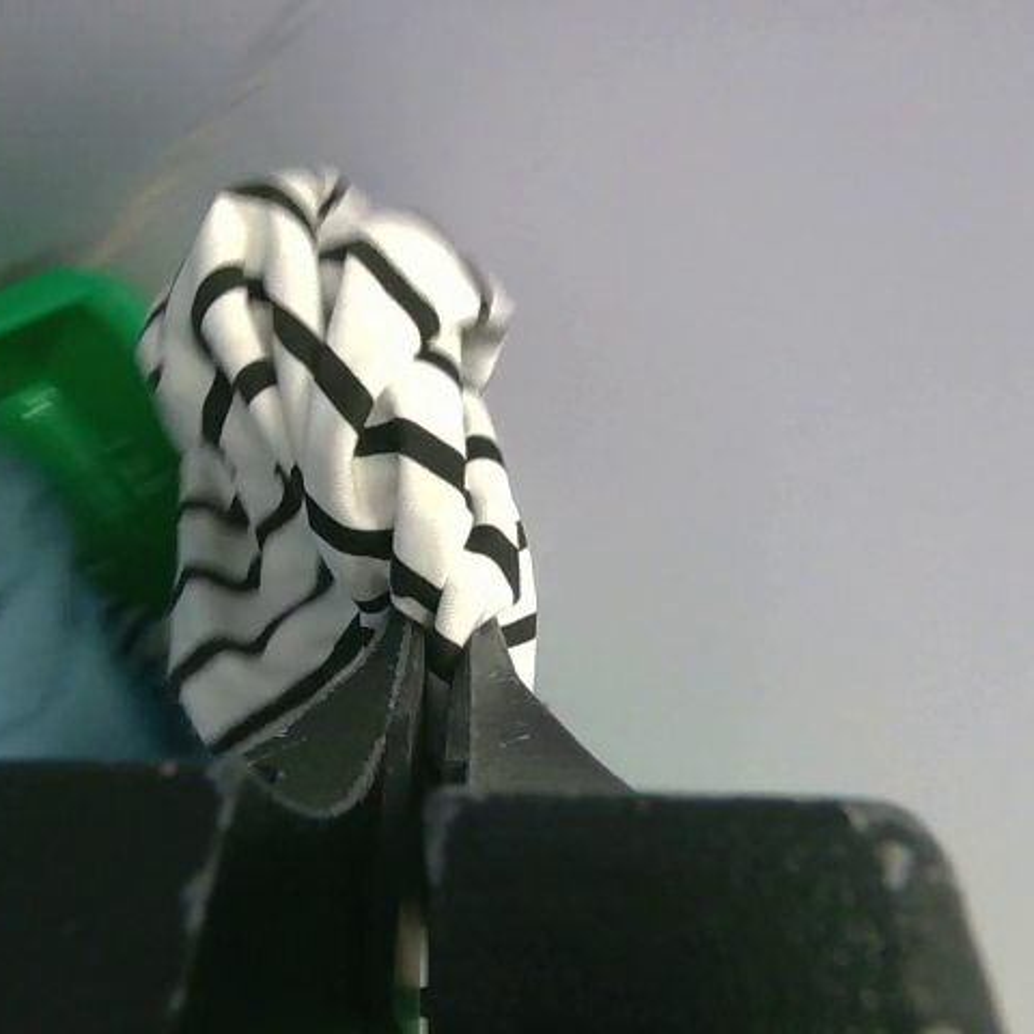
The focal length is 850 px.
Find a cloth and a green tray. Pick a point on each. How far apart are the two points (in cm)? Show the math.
Cloth: at (324, 339), depth ≈ 14.1 cm
Green tray: at (46, 343), depth ≈ 25.1 cm
Gap in the image plane ≈ 10.7 cm
Depth gap = 25.1 - 14.1 = 11.0 cm
Distance = √(gap in the image plane² + depth gap²) = √(10.7² + 11.0²) = 15.3 cm
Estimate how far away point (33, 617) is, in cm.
20.5
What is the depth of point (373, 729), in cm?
8.9
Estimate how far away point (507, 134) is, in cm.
19.2
